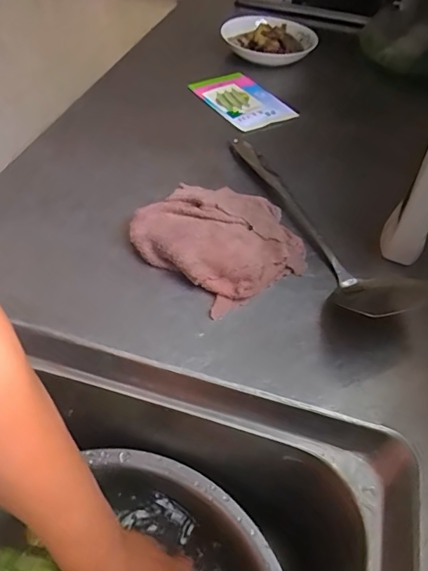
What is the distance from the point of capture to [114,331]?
1.353 feet

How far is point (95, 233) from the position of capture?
19.82 inches

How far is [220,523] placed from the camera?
0.432 meters

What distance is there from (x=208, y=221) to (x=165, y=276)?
72mm

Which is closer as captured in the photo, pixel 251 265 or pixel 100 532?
pixel 100 532

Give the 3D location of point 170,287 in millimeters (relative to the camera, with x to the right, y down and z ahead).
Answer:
(-44, 2, 459)

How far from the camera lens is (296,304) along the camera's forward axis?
17.95 inches

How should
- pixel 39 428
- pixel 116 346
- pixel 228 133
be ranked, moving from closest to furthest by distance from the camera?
pixel 39 428 < pixel 116 346 < pixel 228 133

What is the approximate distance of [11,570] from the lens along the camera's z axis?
416 mm

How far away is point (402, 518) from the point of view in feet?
1.108

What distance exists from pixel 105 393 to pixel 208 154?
35.9 cm

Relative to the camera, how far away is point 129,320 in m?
0.423

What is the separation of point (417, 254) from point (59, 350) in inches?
14.84

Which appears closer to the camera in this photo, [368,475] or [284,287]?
[368,475]

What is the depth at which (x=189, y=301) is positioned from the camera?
0.446m

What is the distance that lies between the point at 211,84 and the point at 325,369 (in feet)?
1.768

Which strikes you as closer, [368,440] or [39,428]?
[39,428]

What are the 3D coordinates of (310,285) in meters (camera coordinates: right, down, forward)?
(0.100, 0.000, 0.469)

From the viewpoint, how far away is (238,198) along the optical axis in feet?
1.727

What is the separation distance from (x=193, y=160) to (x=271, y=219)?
0.191m

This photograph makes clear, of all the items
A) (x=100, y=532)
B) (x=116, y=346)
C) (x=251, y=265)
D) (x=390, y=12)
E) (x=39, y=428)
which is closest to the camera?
(x=39, y=428)

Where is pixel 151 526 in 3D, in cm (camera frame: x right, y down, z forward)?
(-6.2, 23.9, 44.9)

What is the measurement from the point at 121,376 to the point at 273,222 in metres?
0.230
